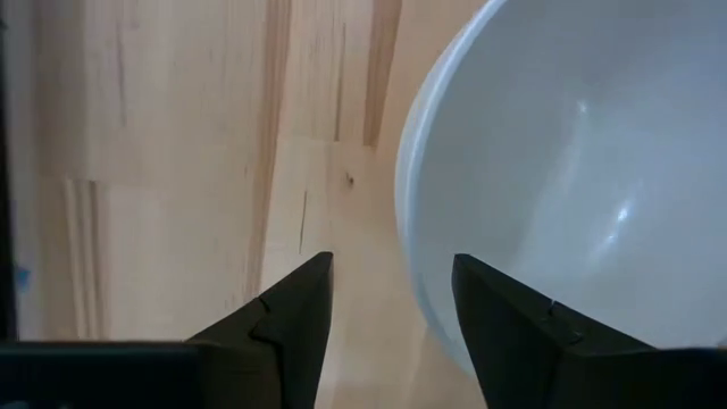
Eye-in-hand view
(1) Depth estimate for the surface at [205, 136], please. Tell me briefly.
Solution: 15.0 cm or so.
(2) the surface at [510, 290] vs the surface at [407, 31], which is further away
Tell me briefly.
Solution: Farther: the surface at [407, 31]
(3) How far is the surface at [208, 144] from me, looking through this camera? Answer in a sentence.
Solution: I'd say 15.1 cm.
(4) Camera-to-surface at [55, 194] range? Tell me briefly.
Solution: About 14.3 cm.
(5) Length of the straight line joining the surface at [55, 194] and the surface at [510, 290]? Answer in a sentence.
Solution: My estimate is 16.8 cm.
